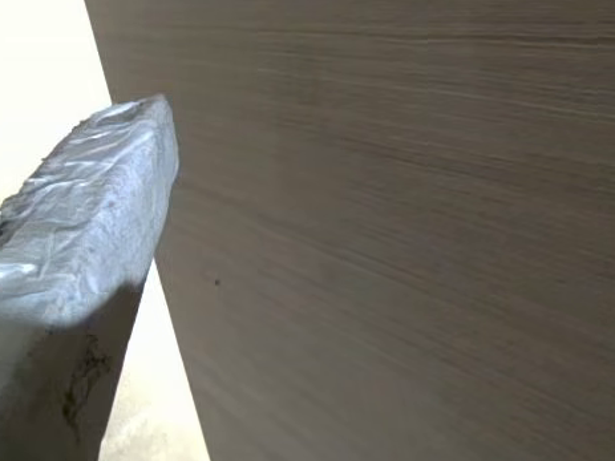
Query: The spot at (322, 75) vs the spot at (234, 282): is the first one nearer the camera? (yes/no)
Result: yes
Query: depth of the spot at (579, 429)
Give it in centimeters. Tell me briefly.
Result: The camera is 14.7 centimeters from the spot at (579, 429).
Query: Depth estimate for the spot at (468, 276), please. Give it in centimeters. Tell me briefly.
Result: 15.8 centimeters or so.
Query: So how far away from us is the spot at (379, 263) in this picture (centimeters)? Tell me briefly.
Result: Close to 18.2 centimeters.
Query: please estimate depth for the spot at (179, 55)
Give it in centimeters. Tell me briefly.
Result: 23.2 centimeters from the camera.
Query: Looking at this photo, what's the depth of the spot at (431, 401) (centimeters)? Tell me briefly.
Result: The camera is 18.4 centimeters from the spot at (431, 401).
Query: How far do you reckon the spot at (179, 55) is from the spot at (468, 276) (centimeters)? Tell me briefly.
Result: Just about 11.3 centimeters.
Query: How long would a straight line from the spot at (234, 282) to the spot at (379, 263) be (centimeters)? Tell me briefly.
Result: About 8.0 centimeters, straight-line.
